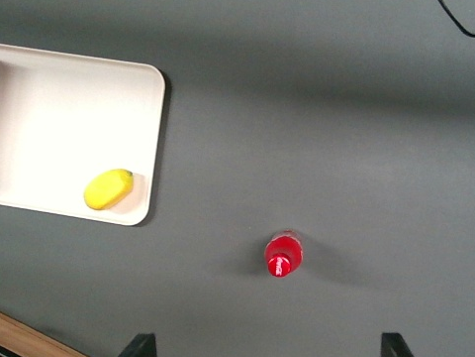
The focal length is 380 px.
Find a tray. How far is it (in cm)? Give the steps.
Pixel: (71, 118)
Opposite edges: (46, 211), (68, 54)
Span in pixels = √((68 - 46)² + (211 - 54)²) = 159 px
Real span ≈ 26.9 cm
Depth = focal length × real span / span in pixels = 380 × 26.9 / 159 = 64.3 cm
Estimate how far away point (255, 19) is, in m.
0.62
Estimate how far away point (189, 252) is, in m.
0.64
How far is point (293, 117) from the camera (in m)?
0.62
